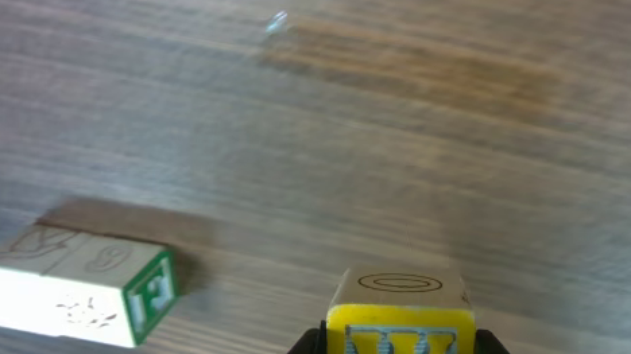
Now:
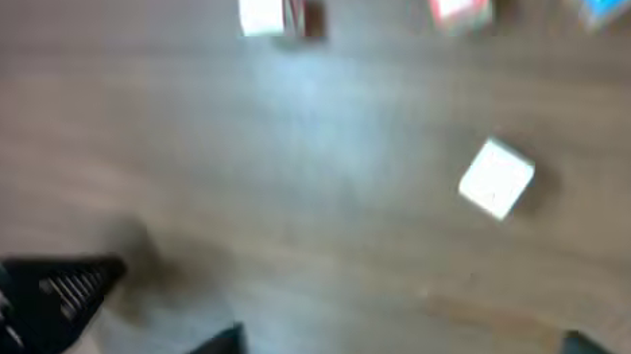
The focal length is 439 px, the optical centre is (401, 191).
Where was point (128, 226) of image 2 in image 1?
out of view
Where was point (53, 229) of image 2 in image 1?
out of view
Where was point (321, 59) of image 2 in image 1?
out of view
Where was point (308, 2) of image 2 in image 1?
out of view
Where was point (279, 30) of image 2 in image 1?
out of view
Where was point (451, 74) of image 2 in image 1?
out of view
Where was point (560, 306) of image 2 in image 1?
[550, 36]
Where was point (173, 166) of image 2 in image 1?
out of view
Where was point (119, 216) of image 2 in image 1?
out of view
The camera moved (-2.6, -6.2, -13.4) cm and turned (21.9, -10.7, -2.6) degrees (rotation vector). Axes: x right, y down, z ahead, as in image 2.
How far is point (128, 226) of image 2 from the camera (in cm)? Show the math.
In image 1: out of view, so can't triangulate
Depth ≈ 35.7 cm
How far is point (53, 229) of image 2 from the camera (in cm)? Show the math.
In image 1: out of view, so can't triangulate
Depth ≈ 38.6 cm
